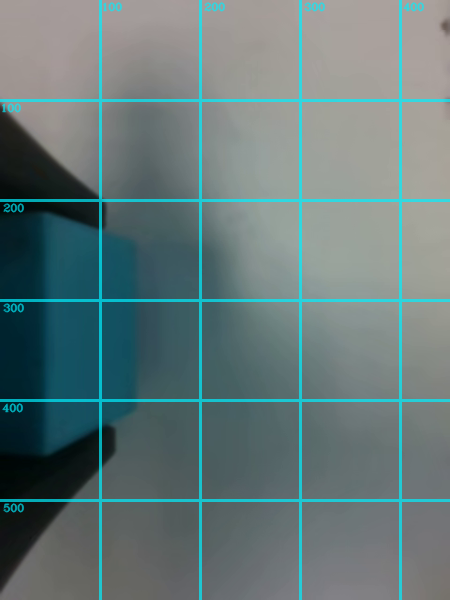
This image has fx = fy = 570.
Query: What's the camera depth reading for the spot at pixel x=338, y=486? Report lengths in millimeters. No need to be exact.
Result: 130
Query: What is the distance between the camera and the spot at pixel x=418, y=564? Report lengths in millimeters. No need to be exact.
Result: 127
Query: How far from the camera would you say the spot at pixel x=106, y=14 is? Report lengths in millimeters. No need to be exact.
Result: 149
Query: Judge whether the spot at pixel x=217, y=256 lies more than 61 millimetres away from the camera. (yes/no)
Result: Yes.
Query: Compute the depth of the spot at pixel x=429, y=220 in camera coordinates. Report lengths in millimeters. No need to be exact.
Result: 133
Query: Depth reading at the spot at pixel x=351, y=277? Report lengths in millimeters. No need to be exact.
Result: 133
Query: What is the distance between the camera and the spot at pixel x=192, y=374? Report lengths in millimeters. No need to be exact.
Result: 141
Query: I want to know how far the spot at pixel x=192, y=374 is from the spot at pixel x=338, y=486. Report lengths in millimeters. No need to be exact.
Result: 43
